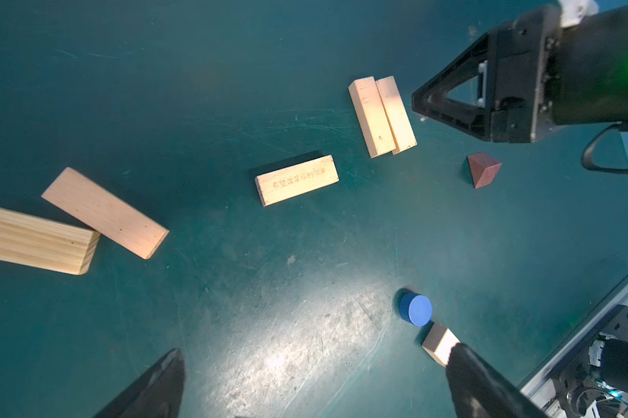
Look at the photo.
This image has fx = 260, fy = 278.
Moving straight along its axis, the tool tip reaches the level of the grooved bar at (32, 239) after 8.8 cm.
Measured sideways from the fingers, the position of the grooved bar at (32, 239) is 18.4 cm to the left.
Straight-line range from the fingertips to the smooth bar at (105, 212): 18.1 cm.
